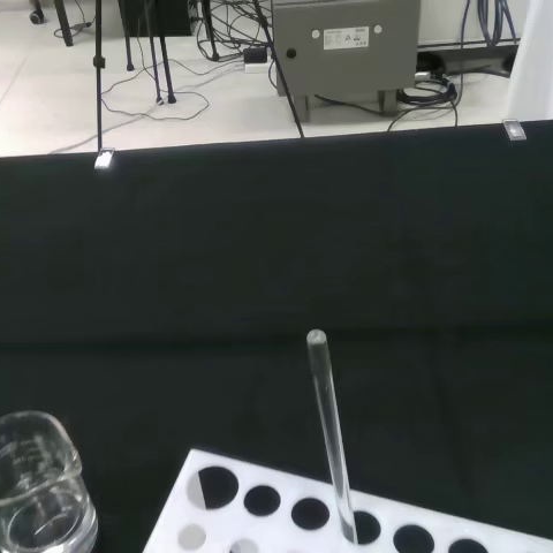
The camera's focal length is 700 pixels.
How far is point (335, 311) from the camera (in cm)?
64.2
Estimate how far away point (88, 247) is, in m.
0.749
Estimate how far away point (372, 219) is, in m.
0.740
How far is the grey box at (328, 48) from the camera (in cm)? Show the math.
Real size ≈ 43.2 cm
Edge pixels: (275, 48), (416, 48)
Apparent size = 416 - 275 = 141 px
Depth = focal length · real size / apparent size = 700 · 43.2 / 141 = 214.5 cm
